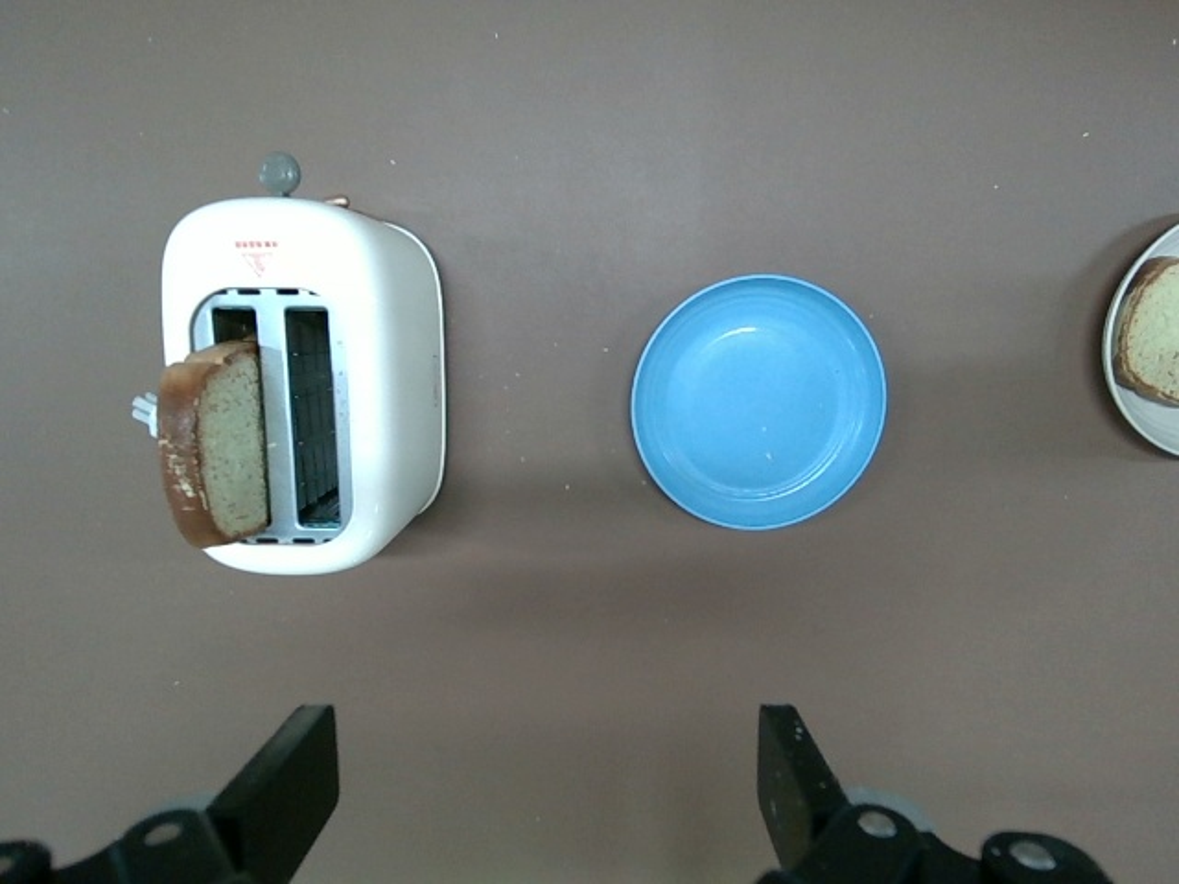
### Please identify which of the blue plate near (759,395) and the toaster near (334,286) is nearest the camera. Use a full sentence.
In the depth comparison of the blue plate near (759,395) and the toaster near (334,286), the closer one is the toaster.

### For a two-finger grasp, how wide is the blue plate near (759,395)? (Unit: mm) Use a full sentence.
From the image, the width of the blue plate near (759,395) is estimated at 197 mm.

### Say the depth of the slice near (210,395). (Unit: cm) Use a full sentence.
The depth of the slice near (210,395) is 36.1 cm.

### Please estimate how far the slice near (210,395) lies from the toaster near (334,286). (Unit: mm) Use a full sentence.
The distance of the slice near (210,395) from the toaster near (334,286) is about 89 mm.

